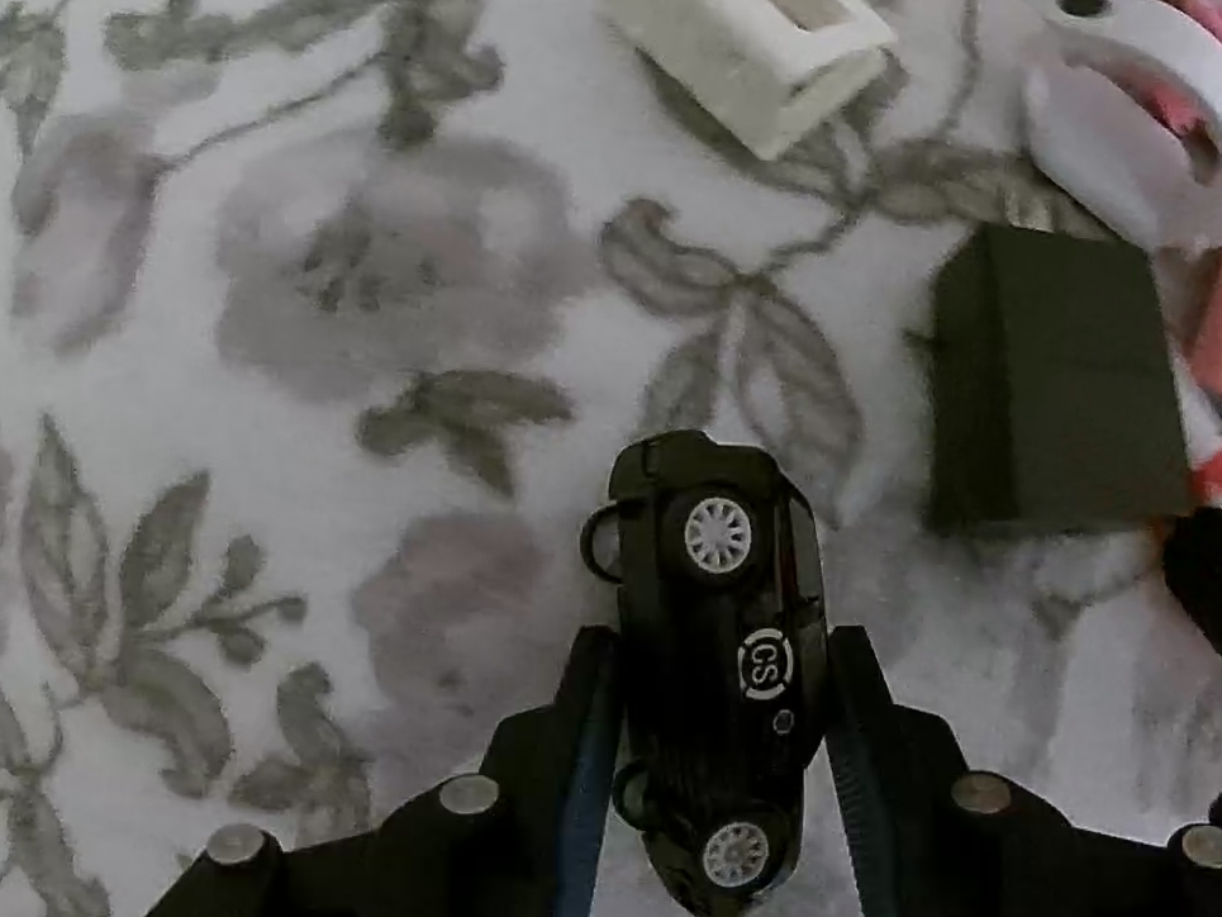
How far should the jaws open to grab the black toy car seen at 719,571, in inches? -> About 1.1 in, judging by the image.
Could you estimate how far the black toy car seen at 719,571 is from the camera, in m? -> The depth is 0.101 m.
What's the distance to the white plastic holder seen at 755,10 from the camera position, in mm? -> Maybe 119 mm.
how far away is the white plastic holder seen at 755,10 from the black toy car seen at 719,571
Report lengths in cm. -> Roughly 9.4 cm.
